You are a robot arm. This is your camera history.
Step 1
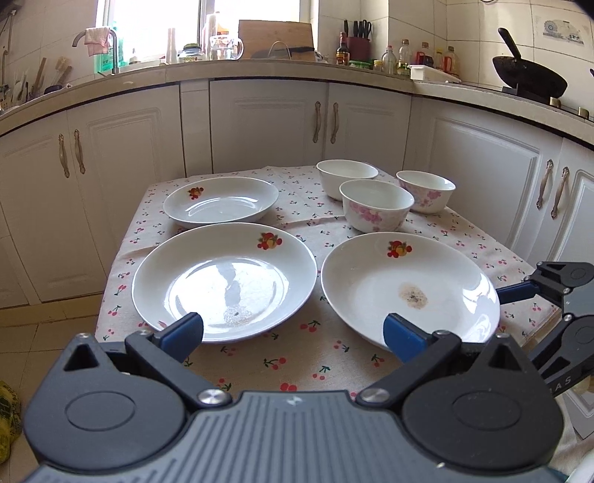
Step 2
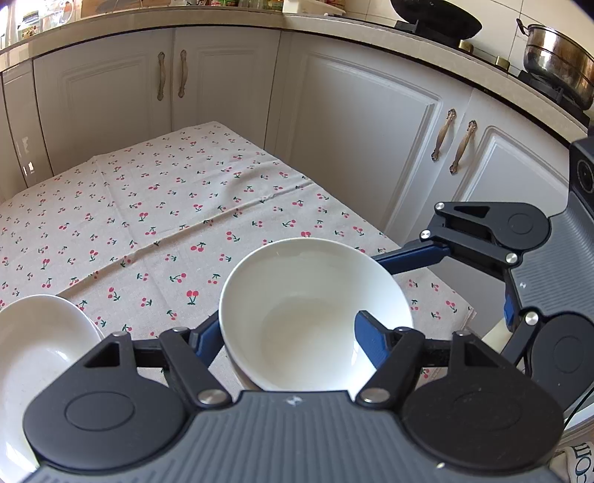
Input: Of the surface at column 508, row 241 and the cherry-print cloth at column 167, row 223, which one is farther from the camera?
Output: the cherry-print cloth at column 167, row 223
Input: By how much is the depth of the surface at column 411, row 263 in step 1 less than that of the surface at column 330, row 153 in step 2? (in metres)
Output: 0.538 metres
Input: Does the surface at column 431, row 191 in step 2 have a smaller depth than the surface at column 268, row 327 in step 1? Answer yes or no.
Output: no
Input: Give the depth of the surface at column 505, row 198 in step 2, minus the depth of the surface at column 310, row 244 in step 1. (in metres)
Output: 0.130 metres
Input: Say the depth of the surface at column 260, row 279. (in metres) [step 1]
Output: 0.290 metres
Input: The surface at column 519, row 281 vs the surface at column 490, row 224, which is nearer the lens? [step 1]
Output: the surface at column 519, row 281
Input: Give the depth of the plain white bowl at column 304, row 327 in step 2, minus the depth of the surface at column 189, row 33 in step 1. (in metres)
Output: -0.756 metres
